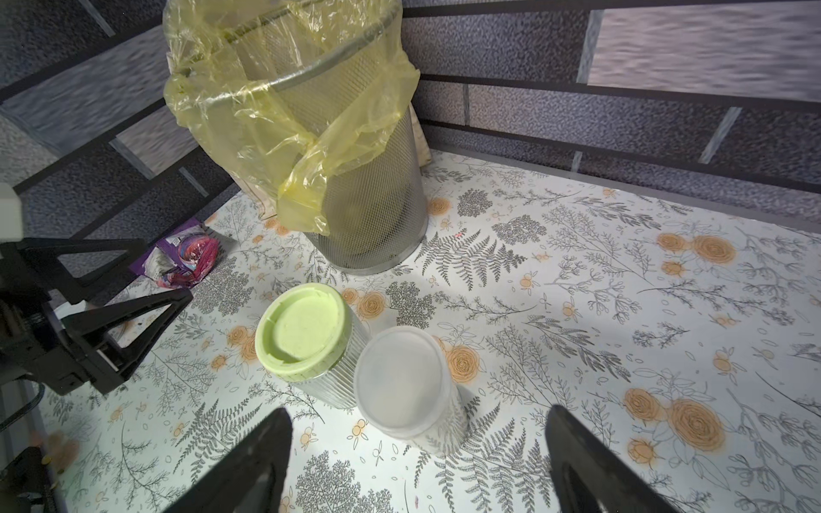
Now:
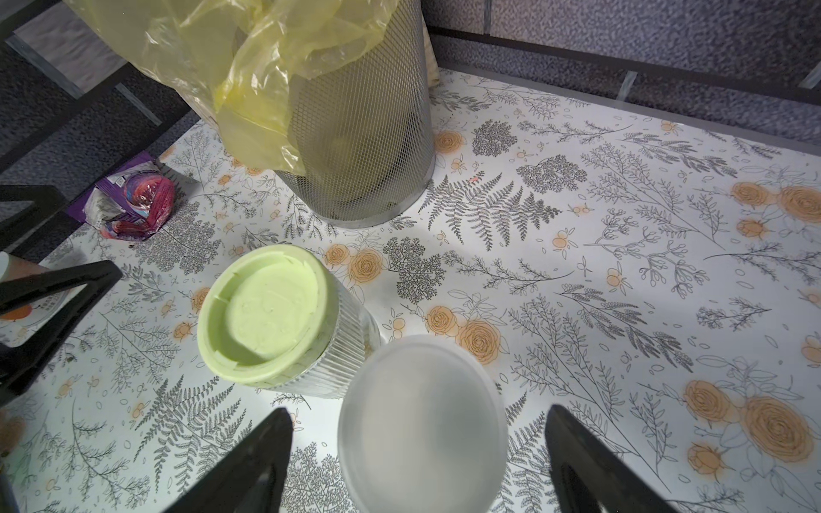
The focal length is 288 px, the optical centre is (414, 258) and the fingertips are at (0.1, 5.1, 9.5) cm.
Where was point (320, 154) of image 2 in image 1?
[338, 219]
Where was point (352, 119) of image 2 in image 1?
[363, 193]
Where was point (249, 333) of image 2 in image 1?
[289, 343]
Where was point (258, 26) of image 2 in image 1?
[310, 151]
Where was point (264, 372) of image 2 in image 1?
[301, 367]
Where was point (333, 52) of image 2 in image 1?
[353, 160]
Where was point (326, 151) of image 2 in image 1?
[343, 216]
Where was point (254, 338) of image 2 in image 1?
[293, 347]
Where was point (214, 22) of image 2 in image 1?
[284, 150]
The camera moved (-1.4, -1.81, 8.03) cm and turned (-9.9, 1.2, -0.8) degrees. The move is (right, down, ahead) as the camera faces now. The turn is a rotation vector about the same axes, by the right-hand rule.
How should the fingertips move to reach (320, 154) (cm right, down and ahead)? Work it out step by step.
Match in image 1: (338, 219)
Lens distortion: small, but non-square pixels can throw off triangulation
Depth ≈ 24.2 cm
Right of the camera ≈ -8.0 cm
Down from the camera ≈ -8.2 cm
From the fingertips = (right, down, depth) - fingertips = (-8.0, -8.2, 24.2) - (0.1, 5.1, 9.5) = (-8.1, -13.3, 14.7) cm
Would closing now pinch that exact spot? no
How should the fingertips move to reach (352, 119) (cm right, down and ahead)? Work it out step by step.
Match in image 1: (363, 193)
Lens distortion: small, but non-square pixels can throw off triangulation
Depth ≈ 22.6 cm
Right of the camera ≈ -4.9 cm
Down from the camera ≈ -10.3 cm
From the fingertips = (right, down, depth) - fingertips = (-4.9, -10.3, 22.6) - (0.1, 5.1, 9.5) = (-5.0, -15.4, 13.1) cm
Would closing now pinch that exact spot? no
